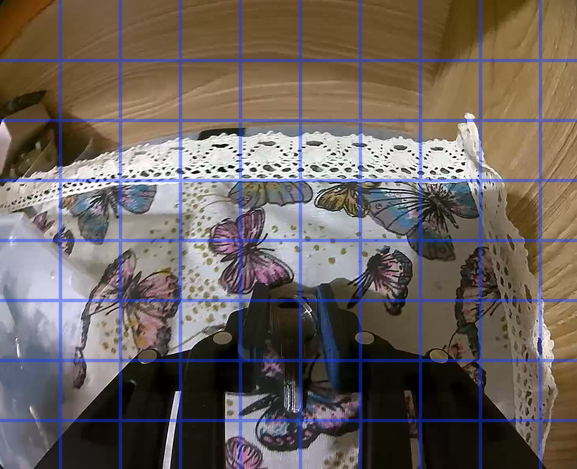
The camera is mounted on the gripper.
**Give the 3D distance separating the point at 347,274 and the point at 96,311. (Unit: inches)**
6.1 in

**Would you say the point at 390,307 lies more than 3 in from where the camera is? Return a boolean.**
true

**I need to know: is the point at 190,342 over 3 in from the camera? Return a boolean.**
true

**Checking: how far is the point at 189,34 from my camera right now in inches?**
5.6 in

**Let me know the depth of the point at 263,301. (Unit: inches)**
4.1 in

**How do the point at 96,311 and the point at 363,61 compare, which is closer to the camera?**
the point at 96,311

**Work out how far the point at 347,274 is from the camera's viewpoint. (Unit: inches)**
5.1 in

